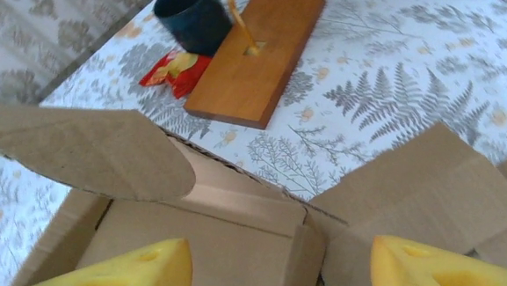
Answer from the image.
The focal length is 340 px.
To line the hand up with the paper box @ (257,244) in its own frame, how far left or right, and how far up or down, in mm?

Left 17 millimeters, down 152 millimeters.

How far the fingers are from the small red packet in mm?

About 403 millimeters.

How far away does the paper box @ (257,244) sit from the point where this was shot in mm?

About 301 millimeters.

